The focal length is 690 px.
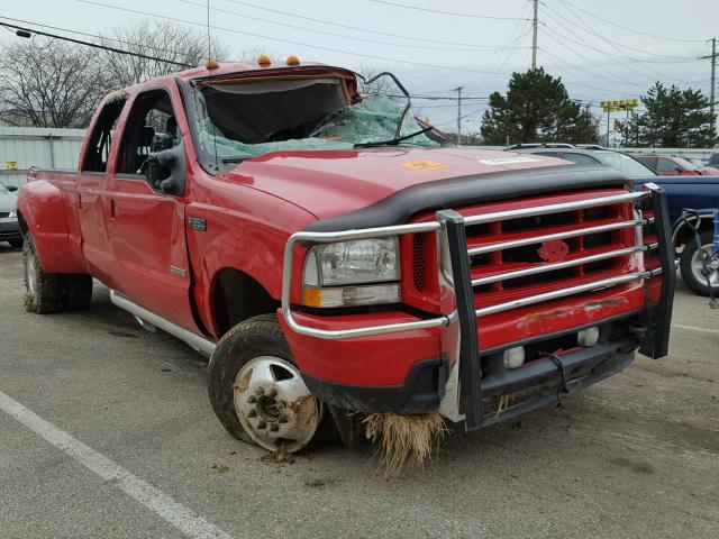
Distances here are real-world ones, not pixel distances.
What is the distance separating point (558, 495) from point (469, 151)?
1942mm

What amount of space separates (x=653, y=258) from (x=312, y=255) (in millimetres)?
1767

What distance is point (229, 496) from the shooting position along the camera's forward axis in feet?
9.95

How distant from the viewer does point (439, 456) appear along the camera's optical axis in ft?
11.2

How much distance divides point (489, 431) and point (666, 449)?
0.89 metres

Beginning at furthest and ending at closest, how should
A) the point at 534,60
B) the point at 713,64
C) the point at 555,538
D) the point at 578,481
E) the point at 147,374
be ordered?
the point at 713,64, the point at 534,60, the point at 147,374, the point at 578,481, the point at 555,538

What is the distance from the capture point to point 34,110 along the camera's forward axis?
4531 centimetres

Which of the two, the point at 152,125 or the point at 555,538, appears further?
the point at 152,125

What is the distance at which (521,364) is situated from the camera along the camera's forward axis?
9.68 ft

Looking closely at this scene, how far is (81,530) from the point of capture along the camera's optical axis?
9.18 ft

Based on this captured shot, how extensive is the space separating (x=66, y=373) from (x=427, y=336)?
327 cm

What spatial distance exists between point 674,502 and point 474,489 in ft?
2.76

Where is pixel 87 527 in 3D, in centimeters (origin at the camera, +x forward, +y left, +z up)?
(282, 111, -105)

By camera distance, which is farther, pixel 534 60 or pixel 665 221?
pixel 534 60

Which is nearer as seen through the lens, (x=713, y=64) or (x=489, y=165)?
(x=489, y=165)

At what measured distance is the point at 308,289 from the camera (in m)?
2.77

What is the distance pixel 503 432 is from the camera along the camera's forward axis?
146 inches

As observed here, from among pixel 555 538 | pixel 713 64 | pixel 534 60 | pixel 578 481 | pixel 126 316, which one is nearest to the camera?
pixel 555 538

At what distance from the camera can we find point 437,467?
3.30 m

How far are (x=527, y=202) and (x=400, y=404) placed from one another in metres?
1.00

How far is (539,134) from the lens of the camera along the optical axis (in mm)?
44625

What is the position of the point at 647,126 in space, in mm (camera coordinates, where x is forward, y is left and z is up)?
(52031, -21614, 10744)

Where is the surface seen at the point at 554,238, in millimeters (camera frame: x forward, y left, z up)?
(2922, -821, 130)
